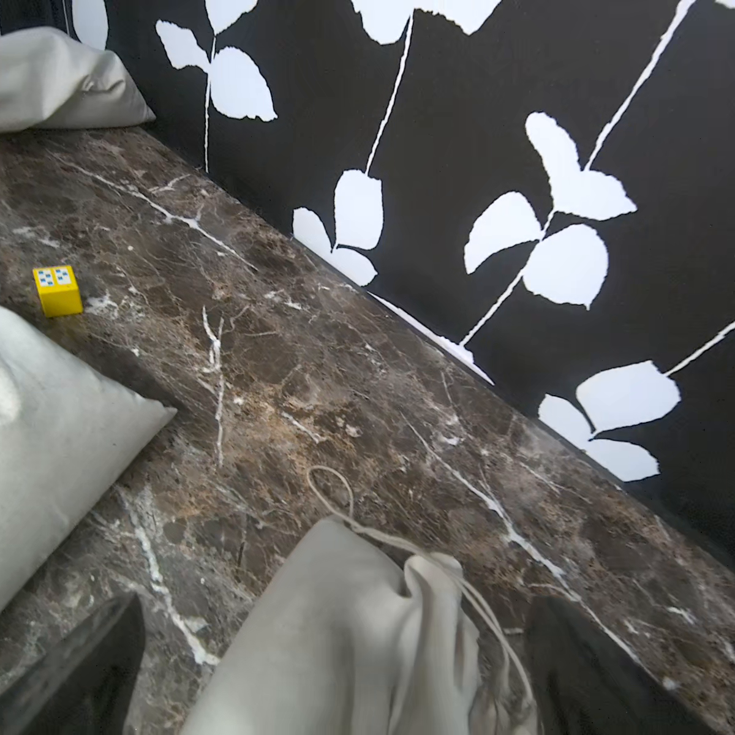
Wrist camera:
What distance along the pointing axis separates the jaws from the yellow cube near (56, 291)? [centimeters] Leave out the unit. 27.9
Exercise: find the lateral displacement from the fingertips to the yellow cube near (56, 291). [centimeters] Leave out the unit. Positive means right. -23.5
